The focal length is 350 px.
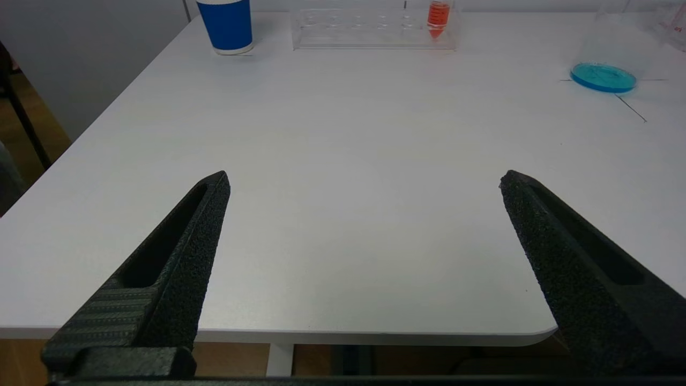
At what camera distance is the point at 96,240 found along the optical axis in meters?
0.26

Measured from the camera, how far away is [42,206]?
289 mm

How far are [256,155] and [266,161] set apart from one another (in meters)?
0.01

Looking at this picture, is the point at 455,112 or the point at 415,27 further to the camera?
the point at 415,27

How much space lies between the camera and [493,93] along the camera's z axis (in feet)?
1.39

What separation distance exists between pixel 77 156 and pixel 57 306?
0.569ft

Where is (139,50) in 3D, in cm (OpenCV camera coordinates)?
(-42.3, -29.6, 72.4)

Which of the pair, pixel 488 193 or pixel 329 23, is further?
pixel 329 23

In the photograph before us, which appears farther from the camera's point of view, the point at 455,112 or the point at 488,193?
the point at 455,112

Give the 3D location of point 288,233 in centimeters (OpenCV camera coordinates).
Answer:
(-3.9, 3.3, 26.6)

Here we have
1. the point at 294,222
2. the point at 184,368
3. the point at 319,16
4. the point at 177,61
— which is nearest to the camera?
the point at 184,368

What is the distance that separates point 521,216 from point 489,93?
363mm

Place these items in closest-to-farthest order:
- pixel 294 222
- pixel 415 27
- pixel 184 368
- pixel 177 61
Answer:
pixel 184 368 < pixel 294 222 < pixel 177 61 < pixel 415 27

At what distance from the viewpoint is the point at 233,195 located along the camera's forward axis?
0.974 feet

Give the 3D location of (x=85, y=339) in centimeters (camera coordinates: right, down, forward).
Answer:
(-4.7, 2.7, 6.3)

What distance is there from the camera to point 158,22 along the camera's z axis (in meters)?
0.68

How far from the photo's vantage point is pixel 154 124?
1.242 feet

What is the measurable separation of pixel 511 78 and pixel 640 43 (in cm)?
15.2

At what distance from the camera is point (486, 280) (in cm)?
23.5

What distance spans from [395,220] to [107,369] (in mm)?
232

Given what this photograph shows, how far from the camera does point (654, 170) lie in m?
0.31

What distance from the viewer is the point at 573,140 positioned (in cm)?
34.9

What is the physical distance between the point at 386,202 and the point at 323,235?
62 millimetres
